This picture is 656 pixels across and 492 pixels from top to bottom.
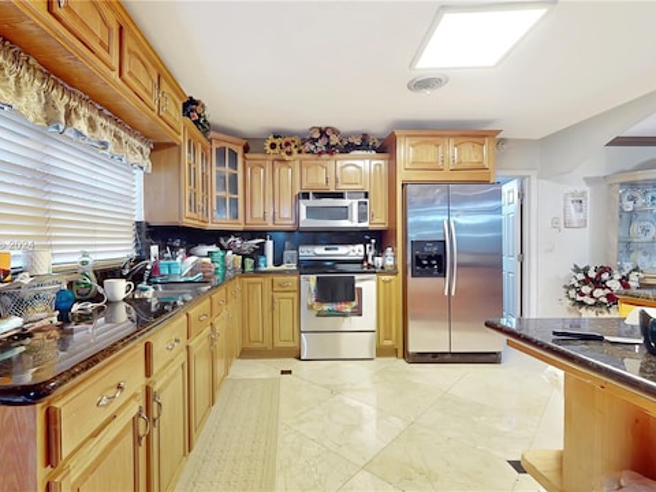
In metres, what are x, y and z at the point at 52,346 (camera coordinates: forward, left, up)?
(0.83, 0.75, -0.27)

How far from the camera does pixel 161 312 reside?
1.29m

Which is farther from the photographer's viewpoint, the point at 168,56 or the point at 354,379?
the point at 354,379

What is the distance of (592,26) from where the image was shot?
1915mm

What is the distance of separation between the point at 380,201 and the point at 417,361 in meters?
1.60

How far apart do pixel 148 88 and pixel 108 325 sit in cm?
134

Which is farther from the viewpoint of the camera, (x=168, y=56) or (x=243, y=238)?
(x=243, y=238)

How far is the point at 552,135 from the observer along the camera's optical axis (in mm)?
3758

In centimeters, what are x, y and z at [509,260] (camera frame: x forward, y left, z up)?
(429, -218, -17)

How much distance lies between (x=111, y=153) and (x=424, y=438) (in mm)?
2420

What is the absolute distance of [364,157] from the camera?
3.48 metres

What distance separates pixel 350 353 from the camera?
125 inches

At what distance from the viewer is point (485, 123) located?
333 cm

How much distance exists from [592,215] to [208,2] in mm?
4193

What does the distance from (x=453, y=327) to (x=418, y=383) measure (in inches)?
29.5

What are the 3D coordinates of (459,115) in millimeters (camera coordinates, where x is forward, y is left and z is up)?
(3109, -1163, 1174)

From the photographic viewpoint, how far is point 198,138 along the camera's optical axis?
2.63 metres

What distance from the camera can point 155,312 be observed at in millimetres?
1290

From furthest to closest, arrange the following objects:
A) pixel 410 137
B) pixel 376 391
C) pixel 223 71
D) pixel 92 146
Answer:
pixel 410 137
pixel 376 391
pixel 223 71
pixel 92 146

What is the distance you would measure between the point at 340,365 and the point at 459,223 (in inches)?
67.3

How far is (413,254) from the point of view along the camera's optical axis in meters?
3.20

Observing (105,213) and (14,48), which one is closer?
(14,48)

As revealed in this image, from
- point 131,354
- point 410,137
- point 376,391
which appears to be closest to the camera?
point 131,354
